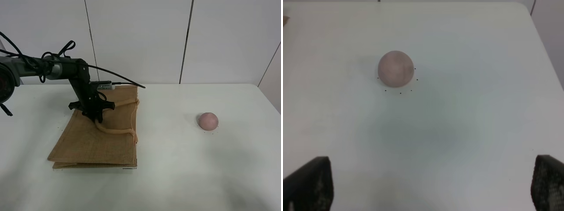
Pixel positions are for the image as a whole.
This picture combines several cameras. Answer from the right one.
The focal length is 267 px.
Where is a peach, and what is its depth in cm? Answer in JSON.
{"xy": [396, 67], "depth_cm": 46.8}
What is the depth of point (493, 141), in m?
0.435
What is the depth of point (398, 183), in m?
0.383
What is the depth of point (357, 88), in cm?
49.7
